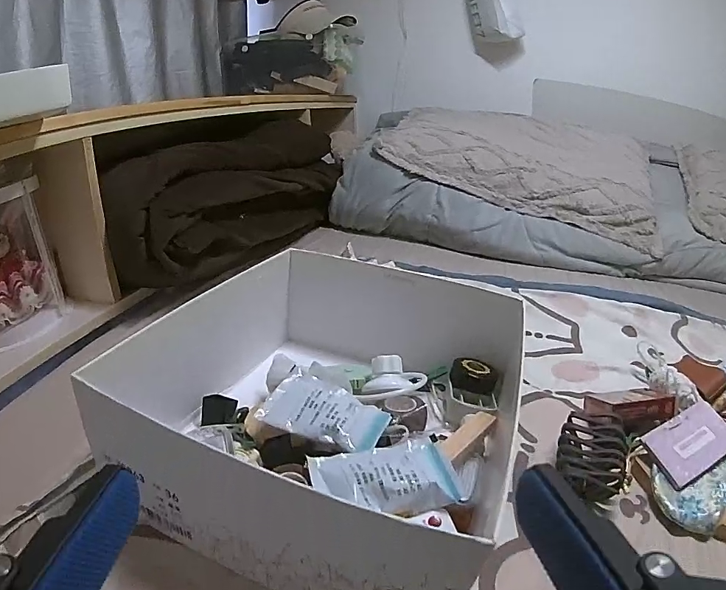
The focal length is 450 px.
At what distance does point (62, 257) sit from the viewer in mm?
585

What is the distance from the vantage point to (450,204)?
941mm

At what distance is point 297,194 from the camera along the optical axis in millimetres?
880

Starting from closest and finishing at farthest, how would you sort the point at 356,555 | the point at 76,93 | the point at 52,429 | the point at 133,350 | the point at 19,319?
the point at 356,555
the point at 133,350
the point at 52,429
the point at 19,319
the point at 76,93

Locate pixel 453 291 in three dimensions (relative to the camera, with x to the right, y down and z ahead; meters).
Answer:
(0.091, -0.004, 0.451)

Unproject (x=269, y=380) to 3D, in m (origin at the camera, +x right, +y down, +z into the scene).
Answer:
(-0.085, 0.078, 0.403)

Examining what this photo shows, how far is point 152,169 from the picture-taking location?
573 millimetres

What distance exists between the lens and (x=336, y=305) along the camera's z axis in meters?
0.502

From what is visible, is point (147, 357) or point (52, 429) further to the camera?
point (52, 429)

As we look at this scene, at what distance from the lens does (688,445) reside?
0.317 meters

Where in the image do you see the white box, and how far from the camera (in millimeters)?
(297, 543), 206 millimeters

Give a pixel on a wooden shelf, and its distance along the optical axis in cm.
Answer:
(49, 130), 43.5 cm

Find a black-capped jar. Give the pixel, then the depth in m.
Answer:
(475, 377), 0.427 m

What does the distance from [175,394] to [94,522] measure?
0.296m

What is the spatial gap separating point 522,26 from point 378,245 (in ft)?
2.603

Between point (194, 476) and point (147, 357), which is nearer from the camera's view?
point (194, 476)

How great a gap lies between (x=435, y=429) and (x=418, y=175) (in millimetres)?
677

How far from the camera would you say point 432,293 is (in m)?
0.460

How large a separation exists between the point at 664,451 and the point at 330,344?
375 mm

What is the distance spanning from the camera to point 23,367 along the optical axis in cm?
43.9
